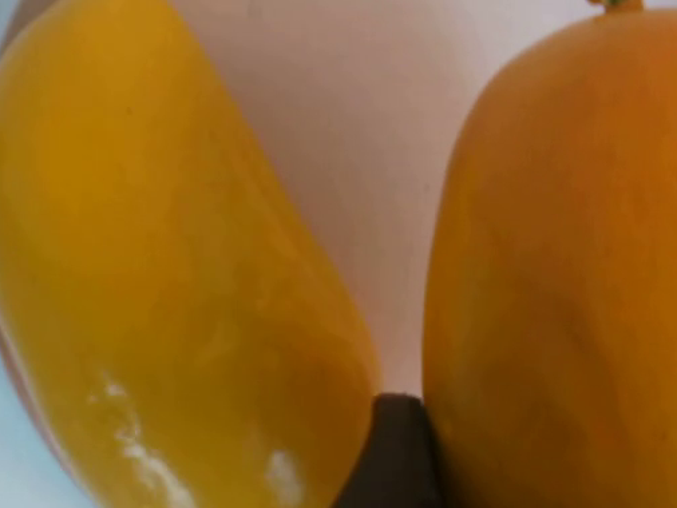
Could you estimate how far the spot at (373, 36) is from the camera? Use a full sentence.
Measured from the camera, the spot at (373, 36) is 17cm away.
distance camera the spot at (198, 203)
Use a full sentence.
The estimated depth of the spot at (198, 203) from the camera is 14cm.
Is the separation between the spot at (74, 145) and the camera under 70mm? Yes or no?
no
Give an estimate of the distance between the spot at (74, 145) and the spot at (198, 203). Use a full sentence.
A straight line from the spot at (74, 145) to the spot at (198, 203) would be 2cm long.
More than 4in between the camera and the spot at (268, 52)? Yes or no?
yes
